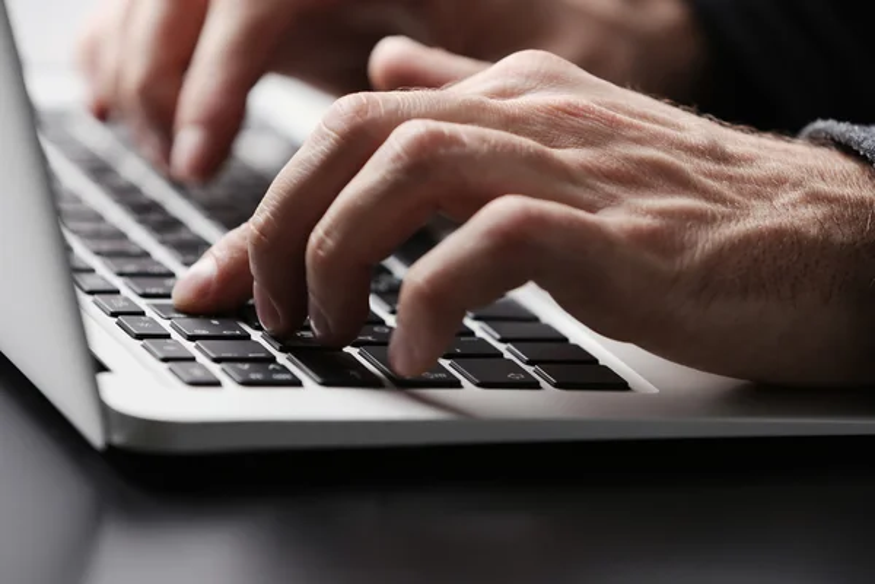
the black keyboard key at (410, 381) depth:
15.2 inches
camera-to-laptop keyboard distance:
15.8 inches
